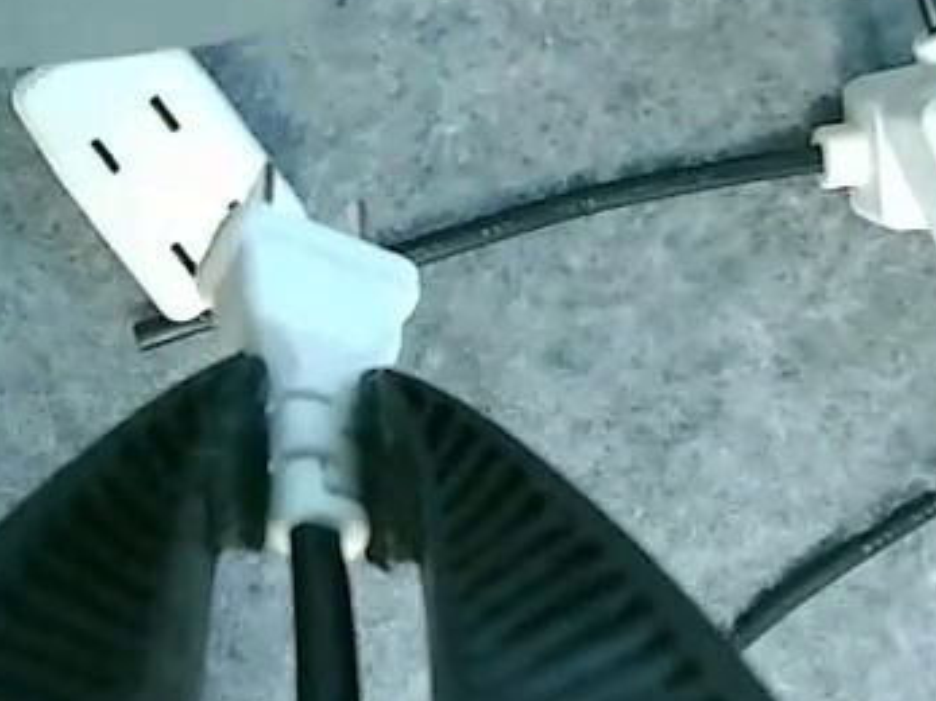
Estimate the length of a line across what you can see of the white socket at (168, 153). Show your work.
Real size ≈ 3.1 cm
Endpoints: (86, 214), (234, 105)
Apparent size = √((234 - 86)² + (214 - 105)²) = 184 px
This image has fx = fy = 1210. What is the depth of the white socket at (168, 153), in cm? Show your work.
Distance from the camera = focal length × real size / apparent size = 1210 × 3.1 / 184 = 20.4 cm
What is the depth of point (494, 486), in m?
0.11
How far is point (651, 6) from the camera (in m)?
0.23
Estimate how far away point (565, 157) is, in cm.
23.2
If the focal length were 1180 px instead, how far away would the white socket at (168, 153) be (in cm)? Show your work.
Distance from the camera = focal length × real size / apparent size = 1180 × 3.1 / 184 = 19.9 cm
